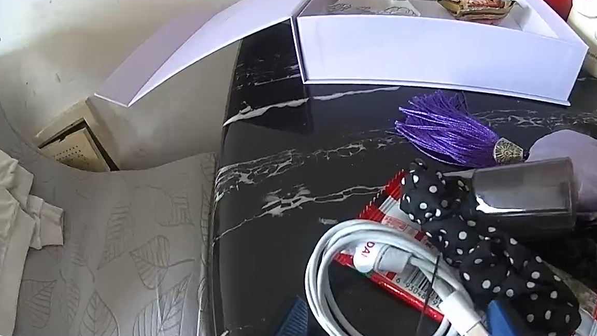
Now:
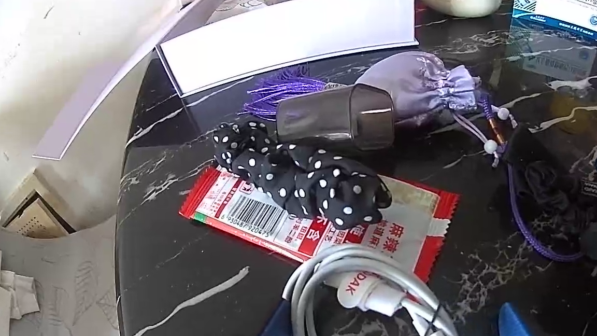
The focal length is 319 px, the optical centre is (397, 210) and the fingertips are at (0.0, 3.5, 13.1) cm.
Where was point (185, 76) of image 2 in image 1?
[315, 61]
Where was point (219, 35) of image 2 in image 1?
[372, 31]
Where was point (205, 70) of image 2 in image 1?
[343, 63]
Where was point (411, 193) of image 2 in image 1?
[583, 292]
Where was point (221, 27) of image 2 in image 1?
[375, 23]
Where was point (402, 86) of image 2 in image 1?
[592, 182]
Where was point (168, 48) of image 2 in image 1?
[303, 26]
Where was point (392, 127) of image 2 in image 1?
[575, 218]
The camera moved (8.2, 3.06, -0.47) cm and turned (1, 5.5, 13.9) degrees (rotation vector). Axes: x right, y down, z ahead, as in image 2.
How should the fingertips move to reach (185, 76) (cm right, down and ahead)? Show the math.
Match in image 1: (315, 61)
Lens distortion: too large to triangulate
Depth: about 22.1 cm
Right of the camera: about -19.1 cm
Down from the camera: about -12.1 cm
From the fingertips = (right, down, depth) - fingertips = (-19.1, -12.1, 22.1) - (0.0, 3.5, 13.1) = (-19.1, -15.6, 9.0) cm
Between the fingers? no
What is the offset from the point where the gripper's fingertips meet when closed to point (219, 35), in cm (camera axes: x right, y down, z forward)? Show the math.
Match in image 1: (372, 31)
Lens distortion: too large to triangulate
Depth: about 20.3 cm
Right of the camera: about -14.6 cm
Down from the camera: about -14.4 cm
From the fingertips = (right, down, depth) - fingertips = (-14.6, -14.4, 20.3) - (0.0, 3.5, 13.1) = (-14.6, -17.9, 7.2) cm
Between the fingers? no
